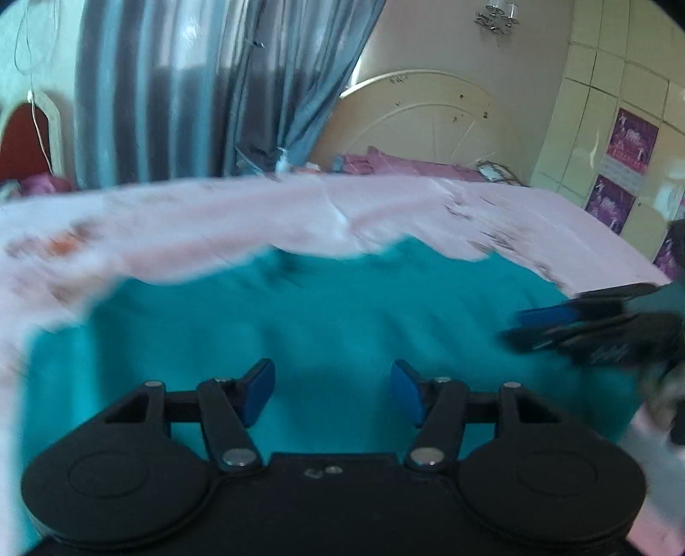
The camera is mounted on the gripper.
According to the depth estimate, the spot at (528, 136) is 1.98 m from the camera.
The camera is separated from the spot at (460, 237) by 0.42 m.
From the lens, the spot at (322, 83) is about 1.28 m away.
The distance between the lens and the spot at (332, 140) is 1.50 m.
